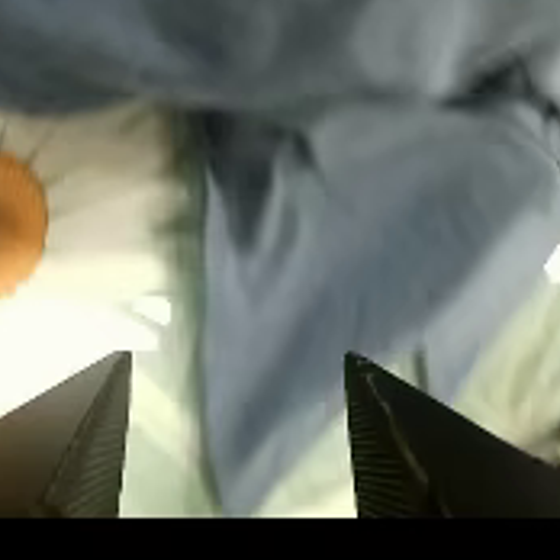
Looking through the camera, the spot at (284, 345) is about 276mm away.
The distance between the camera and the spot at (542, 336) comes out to 514mm.
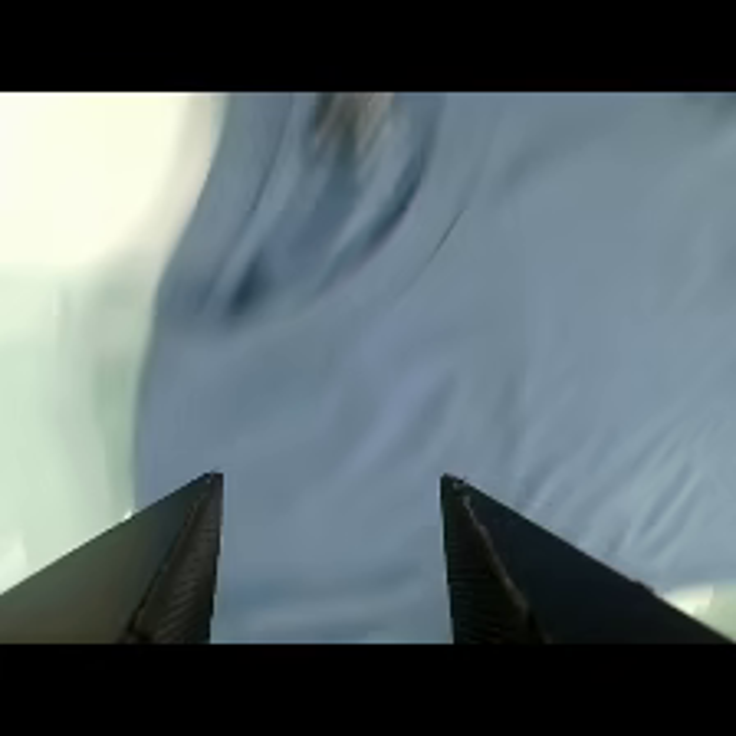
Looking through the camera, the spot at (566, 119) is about 304mm away.
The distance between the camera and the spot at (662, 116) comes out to 328mm.
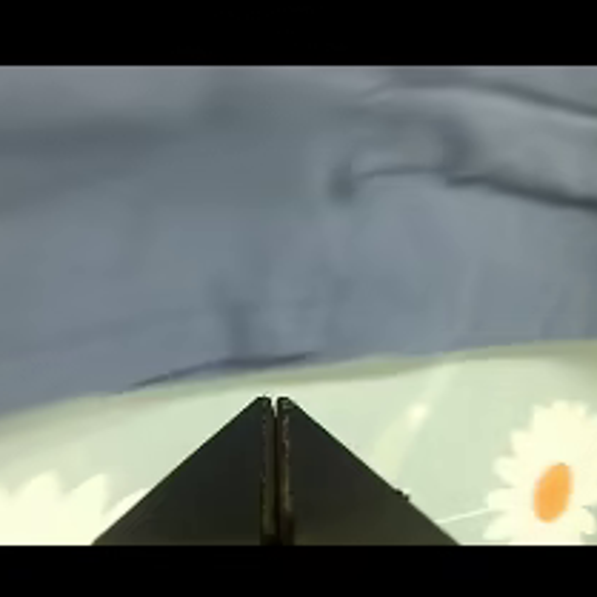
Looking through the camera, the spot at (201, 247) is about 289mm away.
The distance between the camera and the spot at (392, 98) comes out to 329mm.
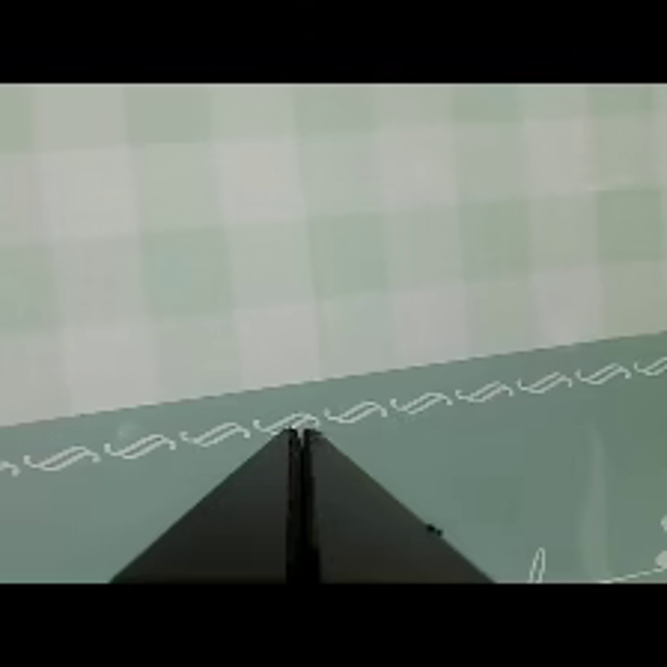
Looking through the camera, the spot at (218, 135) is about 332mm away.
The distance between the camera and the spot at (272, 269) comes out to 345mm.
